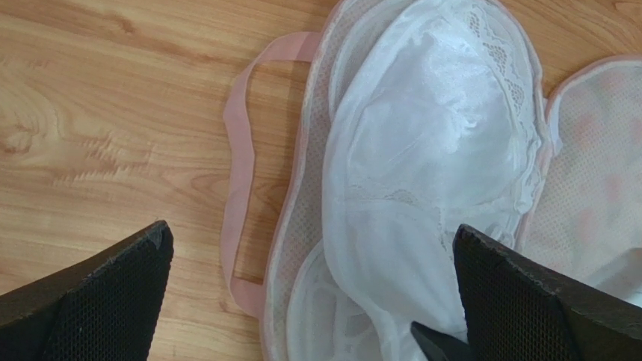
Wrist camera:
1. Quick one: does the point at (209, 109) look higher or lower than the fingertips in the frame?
Higher
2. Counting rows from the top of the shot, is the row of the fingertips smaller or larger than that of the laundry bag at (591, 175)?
Larger
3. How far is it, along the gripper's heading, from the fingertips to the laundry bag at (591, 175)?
~6.0 inches
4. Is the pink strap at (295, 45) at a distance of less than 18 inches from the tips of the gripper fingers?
Yes
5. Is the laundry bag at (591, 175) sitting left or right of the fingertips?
Right
